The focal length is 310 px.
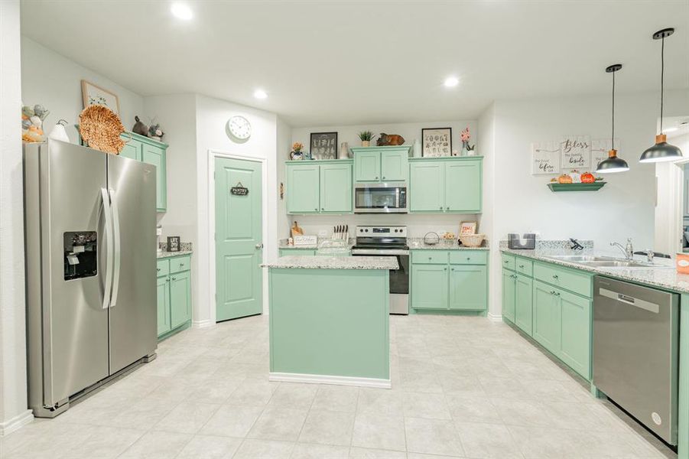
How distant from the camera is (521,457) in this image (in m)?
1.68

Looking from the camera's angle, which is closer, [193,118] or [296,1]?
[296,1]

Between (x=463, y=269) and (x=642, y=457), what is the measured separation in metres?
2.64

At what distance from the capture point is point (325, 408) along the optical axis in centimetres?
214

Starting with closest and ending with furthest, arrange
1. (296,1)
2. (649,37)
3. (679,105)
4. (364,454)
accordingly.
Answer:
(364,454), (296,1), (649,37), (679,105)

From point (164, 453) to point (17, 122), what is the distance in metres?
2.18

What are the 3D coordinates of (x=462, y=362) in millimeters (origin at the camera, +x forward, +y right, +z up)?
(2842, 1070, -1213)

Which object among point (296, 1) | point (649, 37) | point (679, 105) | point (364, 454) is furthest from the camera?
point (679, 105)

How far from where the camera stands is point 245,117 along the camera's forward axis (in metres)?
4.12

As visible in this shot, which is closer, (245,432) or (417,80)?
(245,432)

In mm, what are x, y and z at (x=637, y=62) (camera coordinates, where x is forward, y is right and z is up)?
(2980, 2792, 1593)

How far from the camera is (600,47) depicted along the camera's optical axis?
8.98 ft

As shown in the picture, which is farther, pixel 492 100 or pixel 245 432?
pixel 492 100

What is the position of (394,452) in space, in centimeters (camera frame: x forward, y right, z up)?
(171, 28, -122)

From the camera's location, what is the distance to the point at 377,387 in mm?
2396

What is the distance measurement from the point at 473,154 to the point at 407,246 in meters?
1.62

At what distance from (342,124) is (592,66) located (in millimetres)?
3104

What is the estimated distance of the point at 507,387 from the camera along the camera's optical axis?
241 cm

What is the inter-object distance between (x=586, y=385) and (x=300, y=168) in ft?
13.5

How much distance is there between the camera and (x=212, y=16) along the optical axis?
7.73 feet

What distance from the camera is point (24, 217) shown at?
2006 millimetres

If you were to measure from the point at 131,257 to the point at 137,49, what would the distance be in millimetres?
1856

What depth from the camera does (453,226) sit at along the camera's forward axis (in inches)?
190
